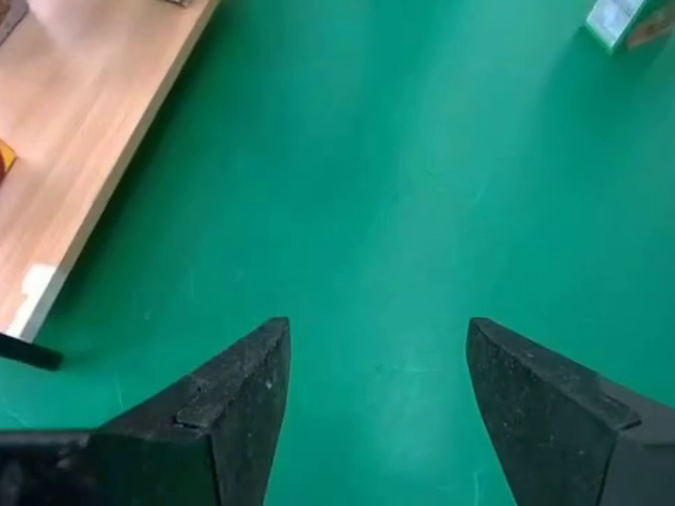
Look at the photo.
Relative to the end effector, the light wooden board at column 68, row 92 falls on the left.
The alignment correction needed for the green cereal box at column 626, row 21 in the gripper's own frame is 22.1cm to the right and 11.0cm up.
Along where the gripper points, the separation between its tips and the light wooden board at column 68, row 92 is 23.5cm.
The green cereal box at column 626, row 21 sits 36.4cm from the camera.
In the wrist camera image, the vertical offset of the light wooden board at column 68, row 92 from the gripper's pointing line is 5.6cm up.
